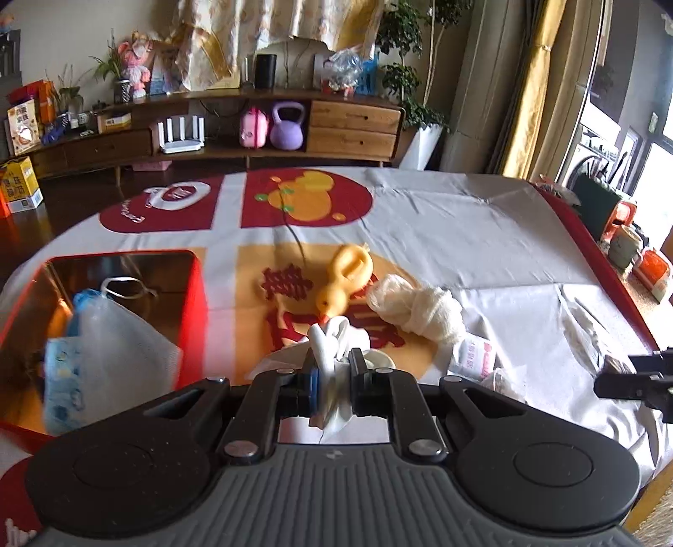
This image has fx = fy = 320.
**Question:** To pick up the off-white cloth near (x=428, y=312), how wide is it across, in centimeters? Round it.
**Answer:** 4

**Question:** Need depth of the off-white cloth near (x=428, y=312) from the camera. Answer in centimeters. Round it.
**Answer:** 27

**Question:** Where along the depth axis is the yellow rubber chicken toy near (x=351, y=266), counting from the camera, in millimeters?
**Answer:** 329

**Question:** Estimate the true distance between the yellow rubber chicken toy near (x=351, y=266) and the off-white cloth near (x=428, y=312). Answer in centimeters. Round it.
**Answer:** 10

